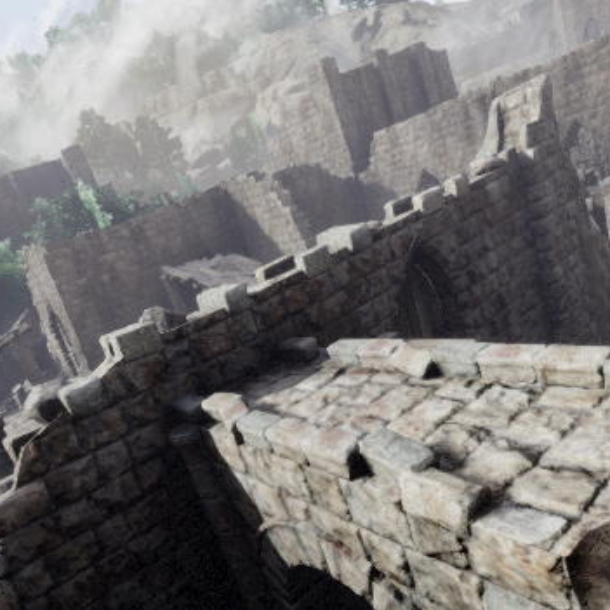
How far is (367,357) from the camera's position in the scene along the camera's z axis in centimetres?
646

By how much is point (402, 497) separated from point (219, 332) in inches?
163

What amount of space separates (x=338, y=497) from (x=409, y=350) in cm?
198

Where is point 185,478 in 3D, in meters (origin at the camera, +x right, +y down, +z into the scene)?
(-1.57, 2.28, 6.97)

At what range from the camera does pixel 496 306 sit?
11612 millimetres

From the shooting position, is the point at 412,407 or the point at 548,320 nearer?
the point at 412,407

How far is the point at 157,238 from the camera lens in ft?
92.2

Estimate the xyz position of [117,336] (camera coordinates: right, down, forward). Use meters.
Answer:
(-2.26, 0.40, 6.58)

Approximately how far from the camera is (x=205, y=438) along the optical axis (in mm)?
6499

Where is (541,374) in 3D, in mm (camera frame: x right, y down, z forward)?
(1986, 610, 4741)

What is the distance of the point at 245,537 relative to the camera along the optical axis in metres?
6.88

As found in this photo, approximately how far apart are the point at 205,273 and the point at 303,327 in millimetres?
17137

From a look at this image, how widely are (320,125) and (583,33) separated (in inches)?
2305

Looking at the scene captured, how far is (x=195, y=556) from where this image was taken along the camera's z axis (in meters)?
6.97

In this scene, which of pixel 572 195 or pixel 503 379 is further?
pixel 572 195

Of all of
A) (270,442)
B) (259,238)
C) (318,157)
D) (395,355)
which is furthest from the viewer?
(318,157)

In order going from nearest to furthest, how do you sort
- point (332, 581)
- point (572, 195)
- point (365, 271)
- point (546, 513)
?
point (546, 513) → point (332, 581) → point (365, 271) → point (572, 195)

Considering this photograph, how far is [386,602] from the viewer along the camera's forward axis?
14.8 ft

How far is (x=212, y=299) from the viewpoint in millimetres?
7634

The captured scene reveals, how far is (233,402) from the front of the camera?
20.0 ft

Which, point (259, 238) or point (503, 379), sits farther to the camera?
point (259, 238)

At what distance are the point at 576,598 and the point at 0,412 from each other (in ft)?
97.1

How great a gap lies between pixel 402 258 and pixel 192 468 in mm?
5155
